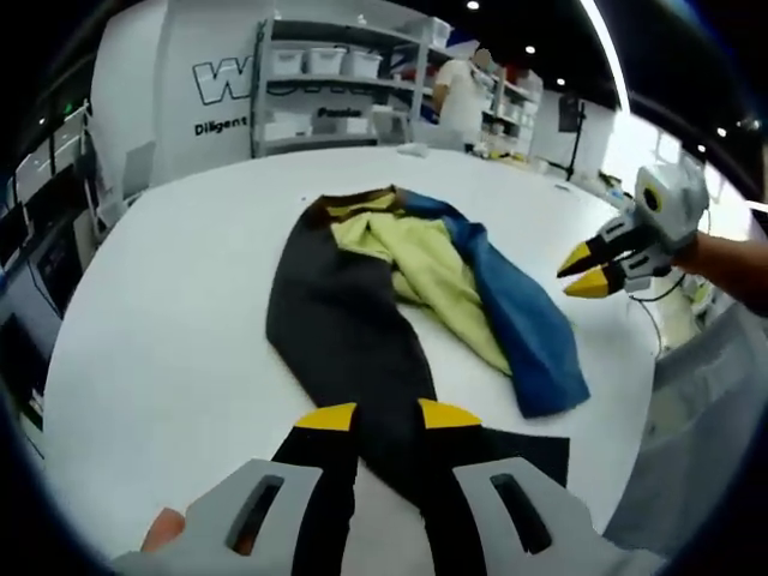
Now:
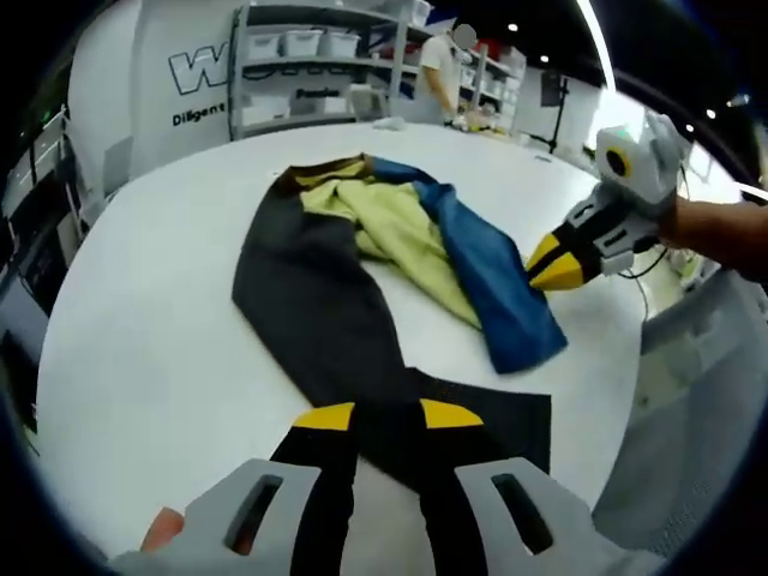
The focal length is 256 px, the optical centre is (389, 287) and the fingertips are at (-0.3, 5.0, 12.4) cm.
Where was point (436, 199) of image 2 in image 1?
[467, 239]
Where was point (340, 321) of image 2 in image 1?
[378, 366]
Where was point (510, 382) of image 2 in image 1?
[535, 426]
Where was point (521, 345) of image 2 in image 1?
[547, 392]
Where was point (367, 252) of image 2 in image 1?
[403, 295]
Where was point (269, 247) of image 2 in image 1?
[302, 283]
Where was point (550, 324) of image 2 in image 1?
[576, 374]
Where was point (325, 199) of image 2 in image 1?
[359, 235]
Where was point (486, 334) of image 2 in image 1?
[515, 380]
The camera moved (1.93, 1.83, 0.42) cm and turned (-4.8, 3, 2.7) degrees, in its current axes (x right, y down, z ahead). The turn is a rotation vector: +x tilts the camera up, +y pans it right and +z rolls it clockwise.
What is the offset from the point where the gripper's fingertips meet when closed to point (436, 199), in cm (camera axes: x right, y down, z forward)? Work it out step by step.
Same point in image 1: (467, 239)
Lens distortion: too large to triangulate
Estimated depth ≈ 29.2 cm
Right of the camera ≈ 5.6 cm
Down from the camera ≈ -10.6 cm
From the fingertips = (right, down, depth) - fingertips = (5.6, -10.6, 29.2) - (-0.3, 5.0, 12.4) = (5.9, -15.6, 16.8) cm
Would the fingertips close on that exact spot? no
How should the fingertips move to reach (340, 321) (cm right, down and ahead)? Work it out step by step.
Same point in image 1: (378, 366)
Lens distortion: small
Corrected for the turn = (378, 366) rotated by (4.8, -3, -2.7) degrees = (368, 344)
Shift in x = 368 - 340 = 28 px
Pixels from centre = 368 - 389 = -21 px
Depth = (focal length × move right - pixels from centre × move ahead) / shift = (256 × 1.93 - (-21) × 0.42) / 28 = (494.08 - (-8.82)) / 28 = 502.9 / 28 = 18.0 cm
Right of the camera = (x - centre x) × depth / focal length = (340 - 389) × 18.0 / 256 = -3.4 cm
Down from the camera = (y - centre y) × depth / focal length = (321 - 287) × 18.0 / 256 = 2.4 cm
From the fingertips = (right, down, depth) - fingertips = (-3.4, 2.4, 18.0) - (-0.3, 5.0, 12.4) = (-3.1, -2.6, 5.6) cm
Would the fingertips close on that exact spot? no
